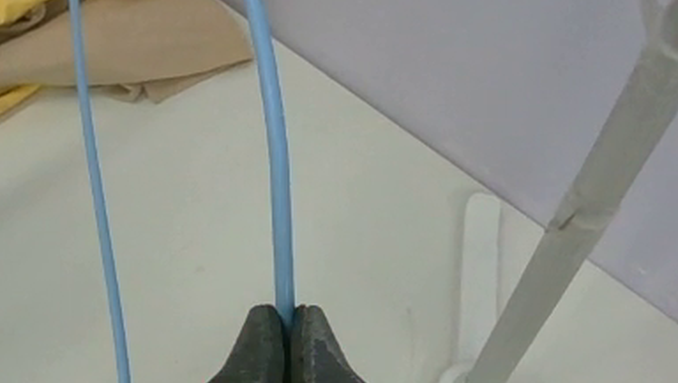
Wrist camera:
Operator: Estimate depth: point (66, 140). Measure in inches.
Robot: 26.2
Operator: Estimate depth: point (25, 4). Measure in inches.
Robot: 25.4
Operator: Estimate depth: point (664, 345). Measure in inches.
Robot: 24.2
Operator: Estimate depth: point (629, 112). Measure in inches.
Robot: 11.8
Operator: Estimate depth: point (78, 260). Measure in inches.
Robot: 23.5
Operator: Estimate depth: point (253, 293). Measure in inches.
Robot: 23.5
